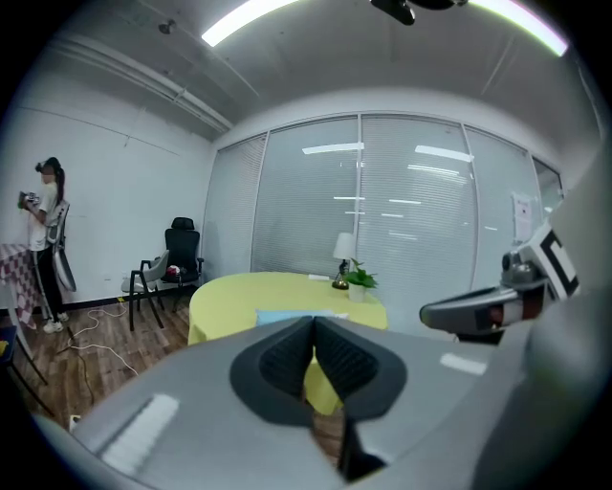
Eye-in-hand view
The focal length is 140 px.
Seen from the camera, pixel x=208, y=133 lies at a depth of 6.1 feet.
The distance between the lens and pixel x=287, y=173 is 4.7 feet.
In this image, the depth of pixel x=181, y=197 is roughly 5.6 feet.
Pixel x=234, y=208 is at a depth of 5.6 feet.
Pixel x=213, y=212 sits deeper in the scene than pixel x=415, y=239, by 2.9 feet.
